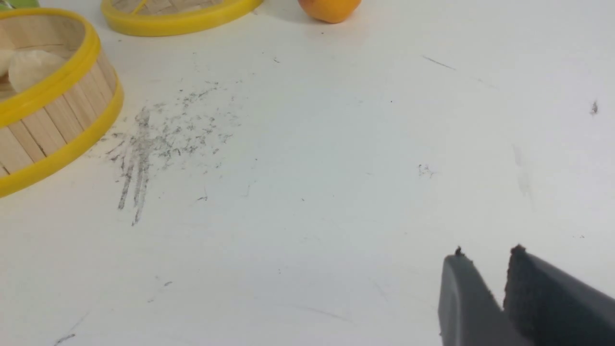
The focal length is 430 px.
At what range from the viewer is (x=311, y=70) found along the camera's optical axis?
1.448 feet

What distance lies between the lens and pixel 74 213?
1.070 feet

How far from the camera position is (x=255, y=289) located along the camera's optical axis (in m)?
0.26

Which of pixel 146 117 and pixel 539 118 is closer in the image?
pixel 539 118

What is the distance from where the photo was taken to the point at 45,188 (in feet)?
1.15

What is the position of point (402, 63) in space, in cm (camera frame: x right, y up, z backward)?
(8.5, 11.7, -43.3)

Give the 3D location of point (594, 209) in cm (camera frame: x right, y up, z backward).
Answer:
(17.7, -1.8, -28.0)

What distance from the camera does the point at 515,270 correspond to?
0.10 metres

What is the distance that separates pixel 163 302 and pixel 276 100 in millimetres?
216

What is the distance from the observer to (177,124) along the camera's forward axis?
0.40 meters

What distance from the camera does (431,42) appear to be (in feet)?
1.50

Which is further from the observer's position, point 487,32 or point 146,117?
point 487,32

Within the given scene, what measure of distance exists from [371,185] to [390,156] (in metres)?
0.03

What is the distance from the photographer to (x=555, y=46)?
0.43 meters

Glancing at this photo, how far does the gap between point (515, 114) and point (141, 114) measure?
0.33 m

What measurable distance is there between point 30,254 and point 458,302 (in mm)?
311

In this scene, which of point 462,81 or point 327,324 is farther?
point 462,81

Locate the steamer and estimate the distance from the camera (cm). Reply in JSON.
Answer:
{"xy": [57, 120], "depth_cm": 35.1}
